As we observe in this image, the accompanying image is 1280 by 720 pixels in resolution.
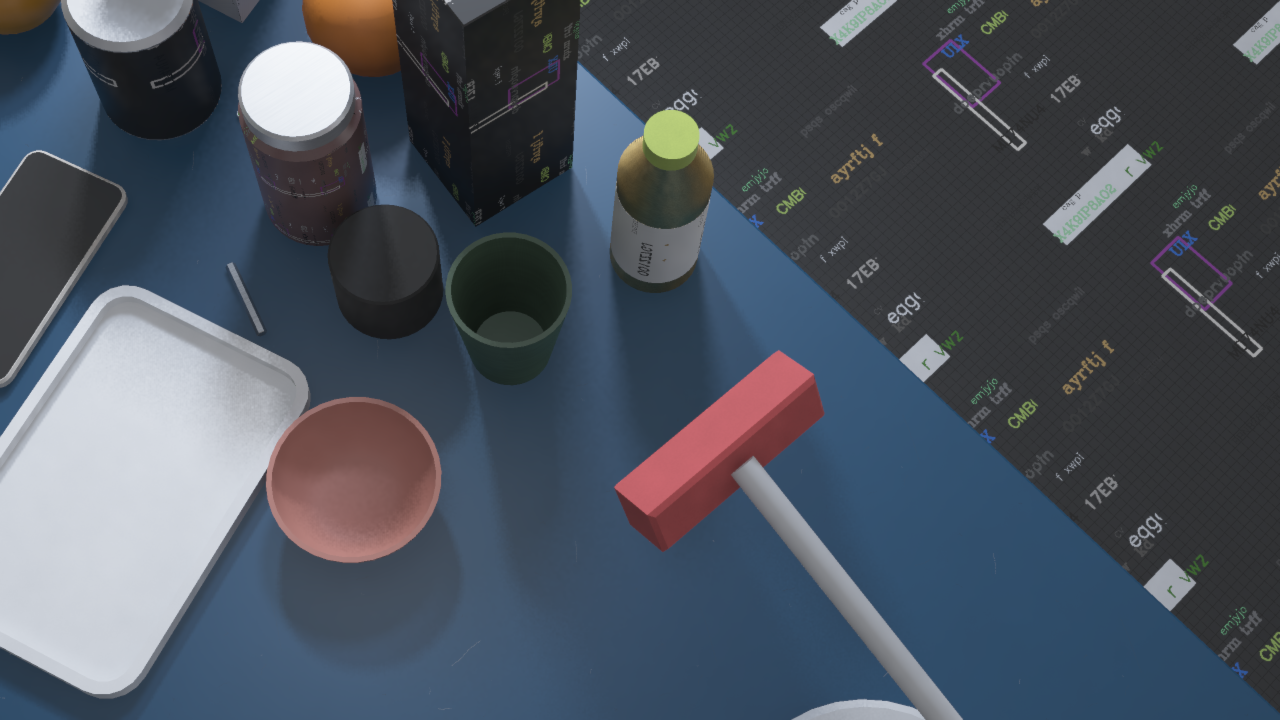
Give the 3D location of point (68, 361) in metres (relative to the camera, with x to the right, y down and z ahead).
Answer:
(-0.331, 0.001, 1.035)

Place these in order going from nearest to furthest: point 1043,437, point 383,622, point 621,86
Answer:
point 383,622
point 1043,437
point 621,86

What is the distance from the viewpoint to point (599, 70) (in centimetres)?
215.5

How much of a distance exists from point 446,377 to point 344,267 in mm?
91

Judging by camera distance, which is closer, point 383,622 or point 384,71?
point 383,622

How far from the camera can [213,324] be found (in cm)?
104.5

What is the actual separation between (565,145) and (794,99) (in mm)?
1120

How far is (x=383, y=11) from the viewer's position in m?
1.06

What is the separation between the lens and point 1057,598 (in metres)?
1.02

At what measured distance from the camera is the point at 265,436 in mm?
1030

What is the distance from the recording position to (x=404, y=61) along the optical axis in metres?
1.01

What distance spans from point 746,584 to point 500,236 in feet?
0.79

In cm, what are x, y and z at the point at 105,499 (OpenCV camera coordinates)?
(-30.3, 7.9, 101.1)

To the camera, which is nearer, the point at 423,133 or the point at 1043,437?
the point at 423,133

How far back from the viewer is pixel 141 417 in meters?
1.03

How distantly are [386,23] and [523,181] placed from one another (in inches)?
4.88

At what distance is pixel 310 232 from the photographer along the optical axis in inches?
41.61

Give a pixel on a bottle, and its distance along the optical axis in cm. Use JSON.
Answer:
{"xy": [661, 204], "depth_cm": 98.1}
